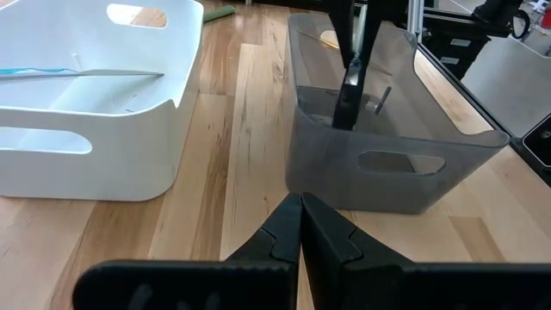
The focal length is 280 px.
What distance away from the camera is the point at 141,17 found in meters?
0.429

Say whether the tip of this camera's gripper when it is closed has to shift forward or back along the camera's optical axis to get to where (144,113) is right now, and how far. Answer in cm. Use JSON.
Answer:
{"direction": "forward", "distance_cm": 3.3}

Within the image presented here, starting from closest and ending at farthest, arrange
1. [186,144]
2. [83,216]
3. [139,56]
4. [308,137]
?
[308,137] < [83,216] < [186,144] < [139,56]

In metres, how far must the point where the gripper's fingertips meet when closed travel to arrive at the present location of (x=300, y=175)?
0.086

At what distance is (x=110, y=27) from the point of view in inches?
11.20

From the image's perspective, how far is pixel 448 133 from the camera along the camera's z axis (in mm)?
224

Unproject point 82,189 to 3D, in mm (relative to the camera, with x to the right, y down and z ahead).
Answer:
(-127, 20, 180)

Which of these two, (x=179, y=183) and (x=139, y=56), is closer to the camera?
(x=179, y=183)

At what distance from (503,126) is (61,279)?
18.10 inches

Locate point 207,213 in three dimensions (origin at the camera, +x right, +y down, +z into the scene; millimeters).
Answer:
(-50, 39, 198)

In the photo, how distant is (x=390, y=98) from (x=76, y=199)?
1.054ft

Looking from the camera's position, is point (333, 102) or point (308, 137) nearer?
point (308, 137)

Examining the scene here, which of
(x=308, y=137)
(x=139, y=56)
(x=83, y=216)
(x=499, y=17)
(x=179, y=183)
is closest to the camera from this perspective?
(x=308, y=137)

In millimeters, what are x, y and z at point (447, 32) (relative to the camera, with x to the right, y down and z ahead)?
(381, -281, 619)

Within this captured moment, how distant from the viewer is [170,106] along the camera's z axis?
16.0cm

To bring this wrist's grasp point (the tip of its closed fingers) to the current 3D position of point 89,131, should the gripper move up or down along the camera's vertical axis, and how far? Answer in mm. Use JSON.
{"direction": "up", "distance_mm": 33}

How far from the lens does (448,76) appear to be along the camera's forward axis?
436 millimetres

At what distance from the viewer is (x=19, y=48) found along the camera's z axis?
218mm

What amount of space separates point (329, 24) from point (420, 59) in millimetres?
253

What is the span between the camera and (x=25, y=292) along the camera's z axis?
148mm

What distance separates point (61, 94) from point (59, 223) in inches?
6.00

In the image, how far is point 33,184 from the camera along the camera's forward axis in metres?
0.175

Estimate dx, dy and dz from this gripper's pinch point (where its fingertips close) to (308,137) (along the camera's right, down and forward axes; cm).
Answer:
(0.8, -3.1, 5.2)

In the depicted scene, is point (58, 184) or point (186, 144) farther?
point (186, 144)

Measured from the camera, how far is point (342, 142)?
0.516ft

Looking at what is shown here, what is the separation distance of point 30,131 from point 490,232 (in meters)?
0.380

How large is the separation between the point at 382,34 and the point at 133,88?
0.274 metres
